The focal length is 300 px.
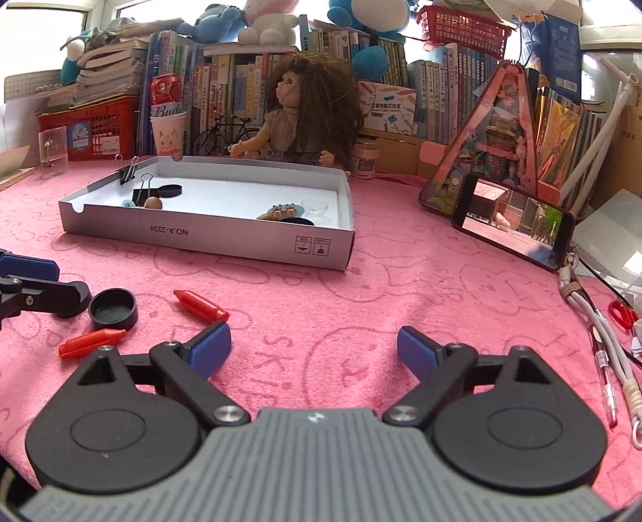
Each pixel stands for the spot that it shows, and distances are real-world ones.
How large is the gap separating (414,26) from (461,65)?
0.600ft

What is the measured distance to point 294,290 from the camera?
0.212 meters

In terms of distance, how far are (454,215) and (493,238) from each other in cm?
6.1

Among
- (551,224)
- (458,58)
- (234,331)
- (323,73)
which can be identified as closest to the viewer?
(234,331)

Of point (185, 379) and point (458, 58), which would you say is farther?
point (458, 58)

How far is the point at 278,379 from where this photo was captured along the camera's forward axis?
142mm

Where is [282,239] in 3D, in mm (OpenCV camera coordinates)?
(-27, -13, 228)

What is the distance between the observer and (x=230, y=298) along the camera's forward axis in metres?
0.194

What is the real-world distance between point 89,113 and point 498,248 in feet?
2.876

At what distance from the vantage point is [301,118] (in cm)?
45.2

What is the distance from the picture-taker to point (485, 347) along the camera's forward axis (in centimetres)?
17.3

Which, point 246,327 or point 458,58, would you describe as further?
point 458,58

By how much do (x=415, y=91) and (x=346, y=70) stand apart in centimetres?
16.8

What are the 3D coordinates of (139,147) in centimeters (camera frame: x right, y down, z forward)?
(-41.7, -25.4, 57.8)

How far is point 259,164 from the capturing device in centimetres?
42.2

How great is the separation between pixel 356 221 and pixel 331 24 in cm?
48.3

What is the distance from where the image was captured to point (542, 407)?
0.047 meters

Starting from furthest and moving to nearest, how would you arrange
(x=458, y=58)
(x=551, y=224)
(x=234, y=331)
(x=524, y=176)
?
(x=458, y=58) > (x=524, y=176) > (x=551, y=224) > (x=234, y=331)

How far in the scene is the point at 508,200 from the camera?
1.061ft

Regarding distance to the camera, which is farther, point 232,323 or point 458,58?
point 458,58

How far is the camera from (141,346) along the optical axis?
0.144 m

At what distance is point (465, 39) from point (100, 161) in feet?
2.880

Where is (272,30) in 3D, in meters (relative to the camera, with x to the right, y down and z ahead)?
(-0.094, -0.473, 0.495)
